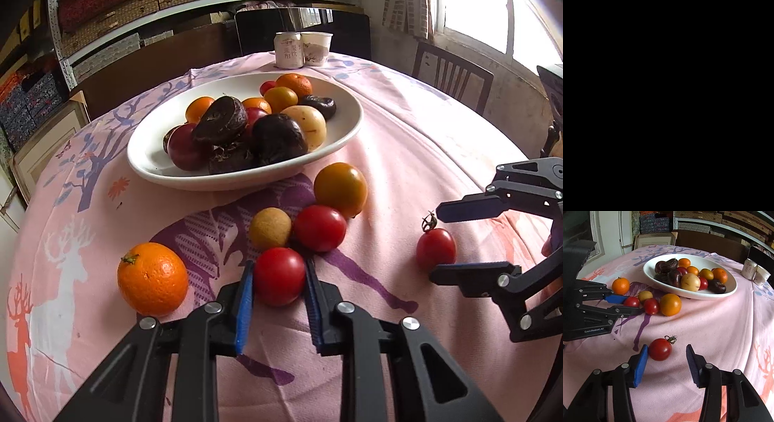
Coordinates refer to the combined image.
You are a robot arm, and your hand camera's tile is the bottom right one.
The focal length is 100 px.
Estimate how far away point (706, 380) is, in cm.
6.0
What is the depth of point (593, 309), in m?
0.102
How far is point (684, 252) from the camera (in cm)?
44.1
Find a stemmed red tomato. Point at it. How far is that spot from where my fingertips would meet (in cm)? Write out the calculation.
Where the fingertips would meet: pixel (668, 349), depth: about 12.9 cm
Stemmed red tomato: pixel (660, 349), depth: about 11.1 cm
Ahead = object depth - fingertip depth = 11.1 - 12.9 = -1.8 cm
Right of the fingertips: about -1.0 cm
Down from the fingertips: about -0.5 cm
Total distance = sqrt(ahead^2 + right^2 + down^2) = sqrt((-1.8)^2 + (-1.0)^2 + (-0.5)^2) = 2.1 cm
